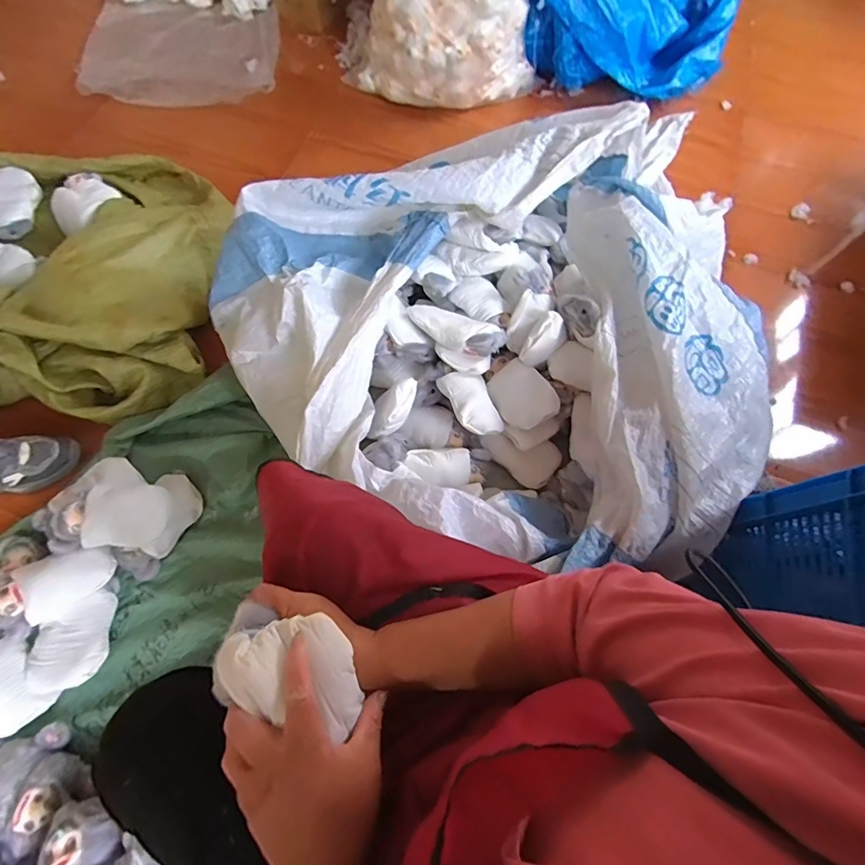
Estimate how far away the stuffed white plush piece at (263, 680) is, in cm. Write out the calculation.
Edge pixels: (215, 653), (364, 698)
True size ≈ 12.2 cm
Size in pixels = √((364 - 215)² + (698 - 653)²) = 156 px
Focal length ≈ 450 px
Depth = focal length · true size / size in pixels = 450 · 12.2 / 156 = 35.2 cm
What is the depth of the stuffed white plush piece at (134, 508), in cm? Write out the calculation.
Edge pixels: (84, 508), (203, 508)
True size ≈ 22.2 cm
Size in pixels = 203 - 84 = 119 px
Depth = focal length · true size / size in pixels = 450 · 22.2 / 119 = 83.9 cm
